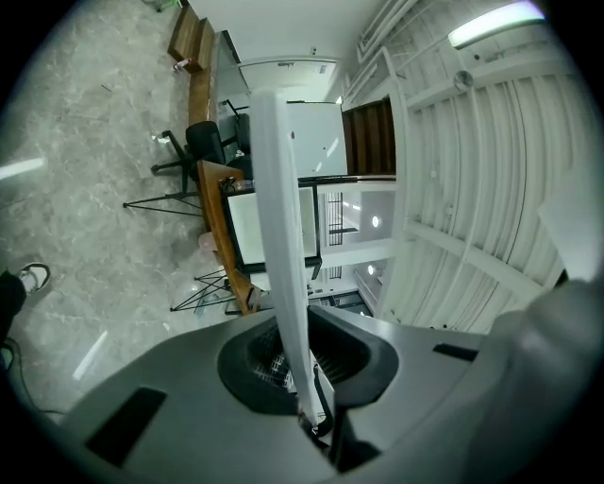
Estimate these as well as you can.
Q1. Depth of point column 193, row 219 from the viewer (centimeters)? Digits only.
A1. 136.6

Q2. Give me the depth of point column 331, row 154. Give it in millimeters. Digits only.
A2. 1881

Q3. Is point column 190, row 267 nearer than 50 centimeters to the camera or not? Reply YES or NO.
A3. NO.

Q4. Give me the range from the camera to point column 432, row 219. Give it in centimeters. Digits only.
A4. 146.9

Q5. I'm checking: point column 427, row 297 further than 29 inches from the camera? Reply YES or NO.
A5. YES.

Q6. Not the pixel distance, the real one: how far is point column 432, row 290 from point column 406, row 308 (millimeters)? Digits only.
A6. 744

